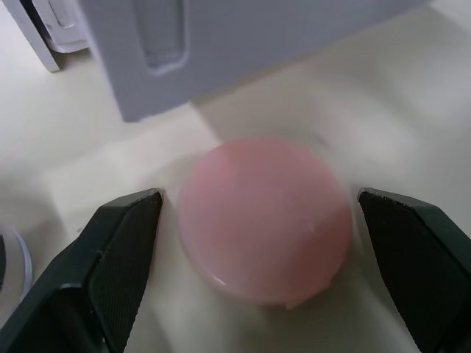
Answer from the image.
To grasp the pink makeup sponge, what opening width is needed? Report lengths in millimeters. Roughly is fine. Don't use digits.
fifty-three millimetres
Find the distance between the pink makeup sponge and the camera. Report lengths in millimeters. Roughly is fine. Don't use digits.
eighty-six millimetres
